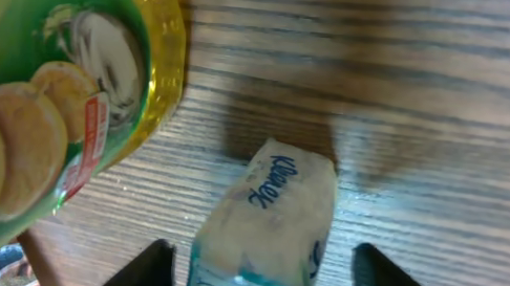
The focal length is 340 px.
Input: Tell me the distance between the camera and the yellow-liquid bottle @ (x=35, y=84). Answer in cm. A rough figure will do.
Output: 5
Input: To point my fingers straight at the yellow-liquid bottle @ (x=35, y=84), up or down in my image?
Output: up
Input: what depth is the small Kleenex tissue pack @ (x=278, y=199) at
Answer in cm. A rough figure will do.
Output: 8
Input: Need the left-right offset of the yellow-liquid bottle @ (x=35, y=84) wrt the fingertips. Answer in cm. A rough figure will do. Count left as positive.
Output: +4
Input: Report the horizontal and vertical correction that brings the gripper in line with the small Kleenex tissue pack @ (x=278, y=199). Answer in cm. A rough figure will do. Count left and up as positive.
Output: +0, +2
